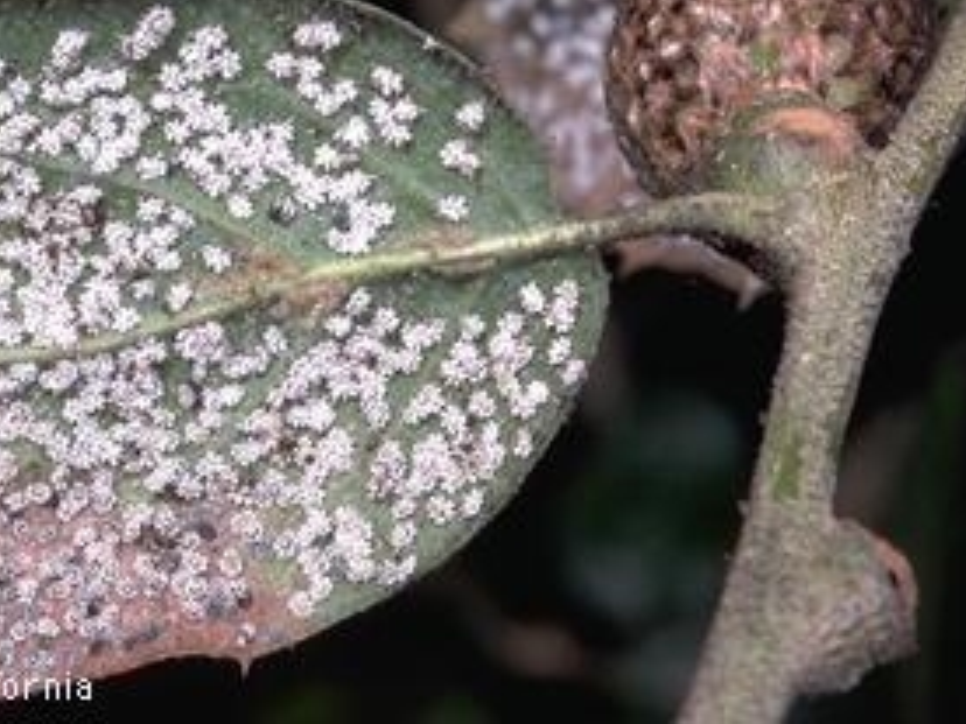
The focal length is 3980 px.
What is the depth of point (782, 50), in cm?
15.7
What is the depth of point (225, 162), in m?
0.16
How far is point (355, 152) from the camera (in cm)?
15.8
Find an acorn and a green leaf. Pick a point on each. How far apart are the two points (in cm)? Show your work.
Acorn: pixel (761, 54), depth ≈ 15.7 cm
Green leaf: pixel (47, 334), depth ≈ 15.5 cm
Gap in the image plane ≈ 3.0 cm
Depth gap = 15.7 − 15.5 = 0.2 cm
Total distance = √(gap in the image plane² + depth gap²) = √(3.0² + 0.2²) = 3.0 cm
